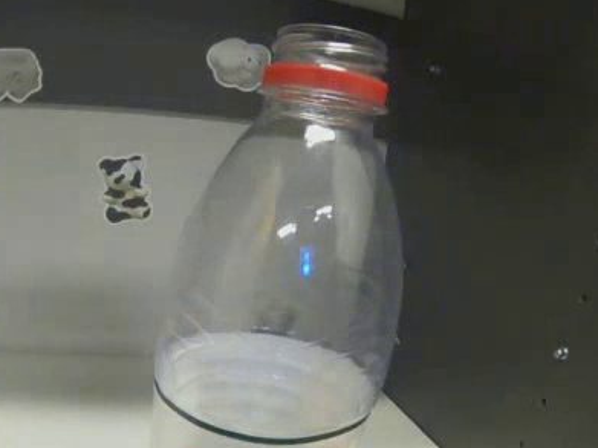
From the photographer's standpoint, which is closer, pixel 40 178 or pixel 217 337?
pixel 217 337

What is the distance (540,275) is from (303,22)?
257 millimetres

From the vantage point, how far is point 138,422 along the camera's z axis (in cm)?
26.5

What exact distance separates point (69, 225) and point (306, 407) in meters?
0.27

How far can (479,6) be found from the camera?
0.915 ft

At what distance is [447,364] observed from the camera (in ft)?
0.94

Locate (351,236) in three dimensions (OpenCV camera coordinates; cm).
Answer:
(1.1, 0.3, 10.3)

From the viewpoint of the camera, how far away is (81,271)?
12.50 inches

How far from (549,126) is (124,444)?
0.31 m

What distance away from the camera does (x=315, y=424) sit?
0.318 ft

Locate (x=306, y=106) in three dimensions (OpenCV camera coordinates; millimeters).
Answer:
(2, -29, 105)

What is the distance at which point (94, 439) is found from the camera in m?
0.24

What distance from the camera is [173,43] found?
1.020 ft

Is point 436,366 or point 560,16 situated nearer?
point 560,16

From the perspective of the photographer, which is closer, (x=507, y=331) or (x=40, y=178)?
(x=507, y=331)

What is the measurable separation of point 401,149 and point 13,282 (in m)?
0.31

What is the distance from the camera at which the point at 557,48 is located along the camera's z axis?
0.22 metres

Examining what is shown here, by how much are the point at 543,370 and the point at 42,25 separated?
1.259ft

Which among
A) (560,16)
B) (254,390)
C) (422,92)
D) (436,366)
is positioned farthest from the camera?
(422,92)

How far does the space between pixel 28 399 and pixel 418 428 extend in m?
0.26

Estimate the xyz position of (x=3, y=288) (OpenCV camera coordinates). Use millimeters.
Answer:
(-209, 49, 299)

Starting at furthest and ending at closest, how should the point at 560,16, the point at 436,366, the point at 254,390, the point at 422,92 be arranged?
1. the point at 422,92
2. the point at 436,366
3. the point at 560,16
4. the point at 254,390

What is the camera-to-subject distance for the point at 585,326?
194mm
